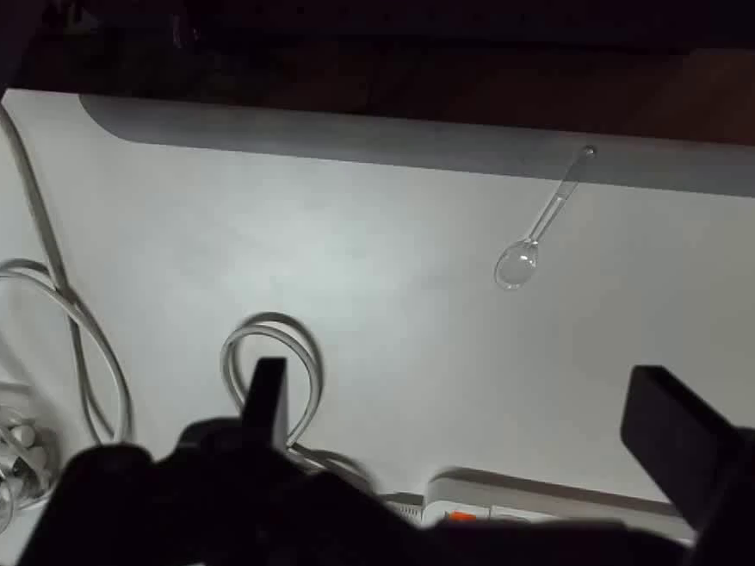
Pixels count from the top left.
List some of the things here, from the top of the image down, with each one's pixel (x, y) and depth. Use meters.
1. clear plastic spoon: [517, 263], 0.493 m
2. white cable: [232, 375], 0.574 m

